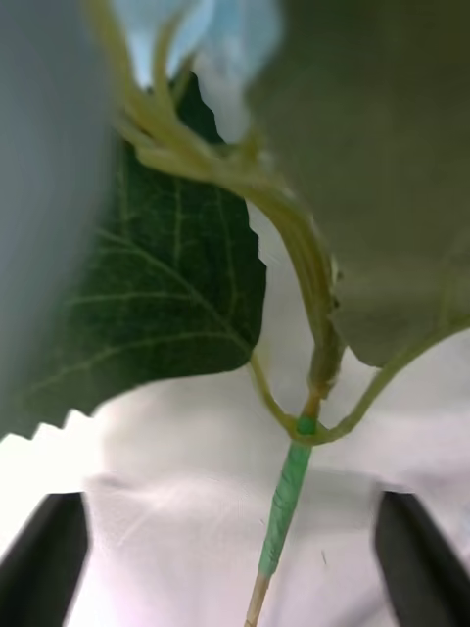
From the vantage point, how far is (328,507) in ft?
0.36

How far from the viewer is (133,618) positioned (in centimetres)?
13.5

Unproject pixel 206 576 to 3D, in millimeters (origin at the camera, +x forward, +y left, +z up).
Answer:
(124, 9, -86)

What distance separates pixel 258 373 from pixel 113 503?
0.06 meters

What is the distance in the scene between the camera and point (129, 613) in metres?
0.13

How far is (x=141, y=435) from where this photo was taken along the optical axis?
107 mm

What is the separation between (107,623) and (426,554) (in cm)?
11.9

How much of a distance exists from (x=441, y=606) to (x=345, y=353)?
54mm

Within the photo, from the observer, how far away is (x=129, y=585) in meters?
0.13

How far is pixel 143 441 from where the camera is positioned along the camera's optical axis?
0.11m

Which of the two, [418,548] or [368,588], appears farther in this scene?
[368,588]

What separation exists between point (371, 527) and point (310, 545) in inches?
0.75

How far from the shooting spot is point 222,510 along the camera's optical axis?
0.372 feet

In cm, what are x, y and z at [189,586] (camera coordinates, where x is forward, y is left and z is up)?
(12.6, 1.4, -9.1)

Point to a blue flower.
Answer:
(318, 284)

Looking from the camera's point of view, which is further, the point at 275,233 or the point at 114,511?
the point at 114,511

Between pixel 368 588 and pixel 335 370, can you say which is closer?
pixel 335 370

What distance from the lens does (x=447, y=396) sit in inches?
3.68
